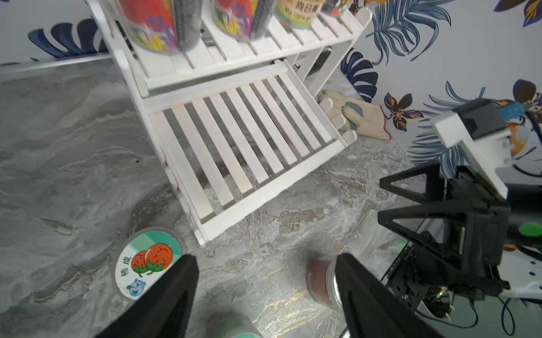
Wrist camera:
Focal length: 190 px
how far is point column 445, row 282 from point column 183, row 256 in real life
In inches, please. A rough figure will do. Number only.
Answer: 22
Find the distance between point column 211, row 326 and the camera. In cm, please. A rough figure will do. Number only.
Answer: 31
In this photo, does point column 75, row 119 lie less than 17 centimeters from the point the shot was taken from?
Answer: No
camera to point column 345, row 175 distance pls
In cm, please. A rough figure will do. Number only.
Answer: 51
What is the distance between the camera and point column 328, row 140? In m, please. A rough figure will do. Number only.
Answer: 0.36
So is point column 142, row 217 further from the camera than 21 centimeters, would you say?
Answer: Yes
